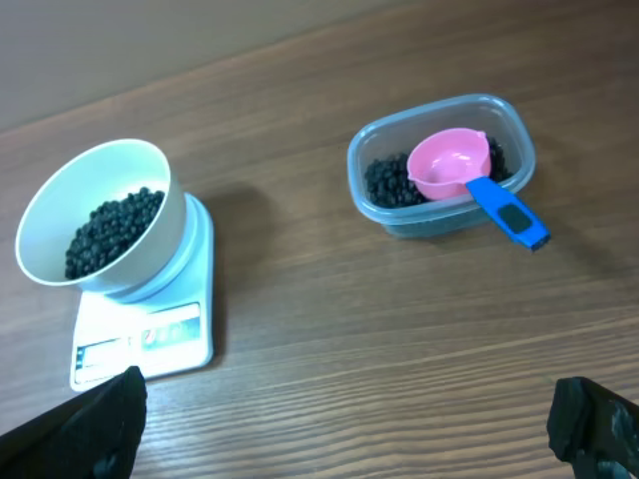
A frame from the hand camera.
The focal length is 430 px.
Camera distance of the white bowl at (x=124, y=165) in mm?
473 millimeters

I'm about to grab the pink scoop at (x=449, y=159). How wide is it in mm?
74 millimeters

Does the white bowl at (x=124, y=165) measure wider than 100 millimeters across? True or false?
true

